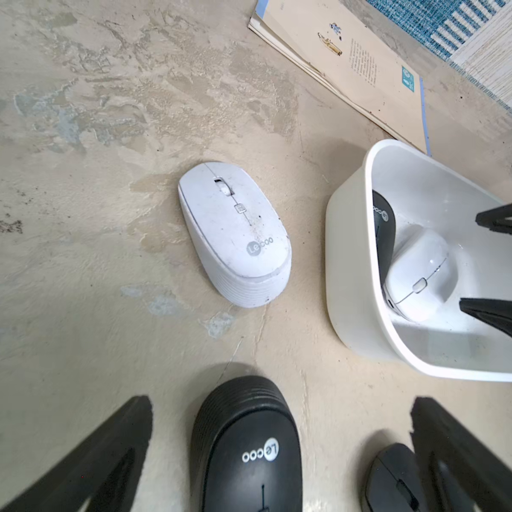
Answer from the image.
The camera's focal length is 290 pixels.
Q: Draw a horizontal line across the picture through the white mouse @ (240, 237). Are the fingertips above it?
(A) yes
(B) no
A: B
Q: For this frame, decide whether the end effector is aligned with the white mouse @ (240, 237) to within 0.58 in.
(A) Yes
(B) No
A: B
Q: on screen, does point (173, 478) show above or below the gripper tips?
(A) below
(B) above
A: A
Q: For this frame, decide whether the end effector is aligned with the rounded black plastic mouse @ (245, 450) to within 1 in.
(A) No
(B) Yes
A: A
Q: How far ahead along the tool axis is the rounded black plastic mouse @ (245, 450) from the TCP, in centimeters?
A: 2.1 cm
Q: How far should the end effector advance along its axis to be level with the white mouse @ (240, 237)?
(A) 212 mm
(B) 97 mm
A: B
